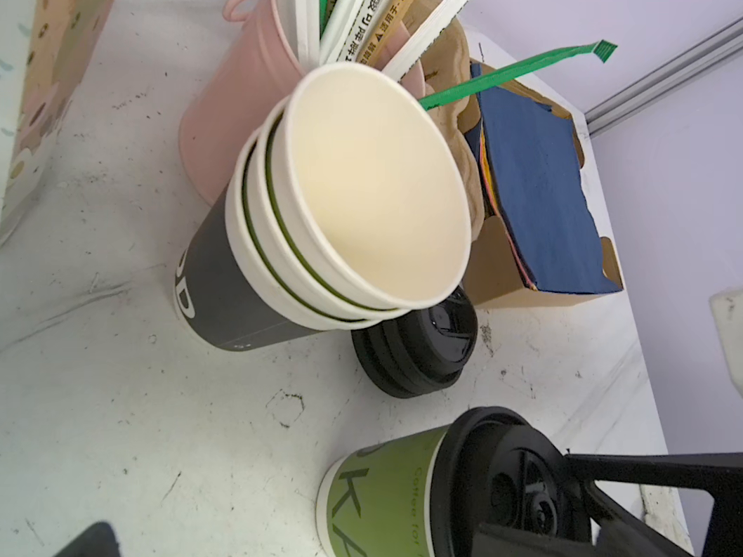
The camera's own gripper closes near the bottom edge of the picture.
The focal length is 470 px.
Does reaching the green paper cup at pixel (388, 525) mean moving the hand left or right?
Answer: right
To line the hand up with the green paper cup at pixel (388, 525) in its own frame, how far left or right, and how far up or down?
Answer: 0.010 m right; 0.102 m down
